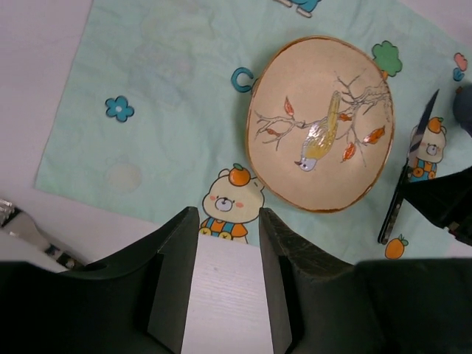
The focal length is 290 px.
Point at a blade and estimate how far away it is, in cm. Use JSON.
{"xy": [417, 139], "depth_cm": 40.1}
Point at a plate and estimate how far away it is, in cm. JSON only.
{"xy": [320, 128], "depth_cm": 34.2}
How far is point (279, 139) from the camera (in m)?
0.328
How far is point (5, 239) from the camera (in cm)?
26.2
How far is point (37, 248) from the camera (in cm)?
27.1
